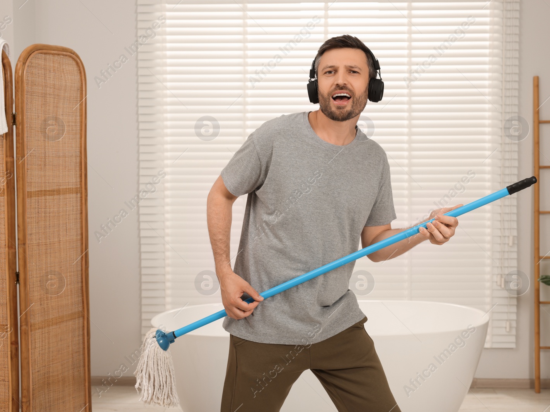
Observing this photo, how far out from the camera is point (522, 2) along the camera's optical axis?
9.50 ft

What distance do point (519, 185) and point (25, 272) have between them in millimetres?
1630

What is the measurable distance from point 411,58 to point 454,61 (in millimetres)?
270

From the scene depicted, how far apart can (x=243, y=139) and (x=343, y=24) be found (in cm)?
94

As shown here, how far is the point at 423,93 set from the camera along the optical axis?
2948 millimetres

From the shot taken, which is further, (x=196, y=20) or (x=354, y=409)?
(x=196, y=20)

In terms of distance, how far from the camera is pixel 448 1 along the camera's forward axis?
290 cm

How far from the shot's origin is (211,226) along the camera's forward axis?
1.39 metres

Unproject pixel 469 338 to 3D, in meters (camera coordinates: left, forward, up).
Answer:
(-0.95, 2.30, -0.65)

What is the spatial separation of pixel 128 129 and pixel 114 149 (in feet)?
0.50

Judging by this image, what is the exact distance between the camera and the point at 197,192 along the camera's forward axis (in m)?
3.02

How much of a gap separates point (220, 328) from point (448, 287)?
1.43 meters

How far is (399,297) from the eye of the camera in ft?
9.80

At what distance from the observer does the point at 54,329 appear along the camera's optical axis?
1831mm

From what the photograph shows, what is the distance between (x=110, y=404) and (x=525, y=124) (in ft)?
9.76

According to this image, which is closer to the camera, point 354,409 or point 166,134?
point 354,409

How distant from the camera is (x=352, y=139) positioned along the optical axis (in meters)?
1.46

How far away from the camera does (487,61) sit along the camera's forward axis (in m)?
2.91

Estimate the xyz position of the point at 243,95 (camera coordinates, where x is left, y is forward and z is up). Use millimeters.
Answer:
(198, 2995, 693)

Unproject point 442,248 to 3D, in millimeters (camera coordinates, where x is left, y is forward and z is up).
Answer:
(-1050, 2967, -266)
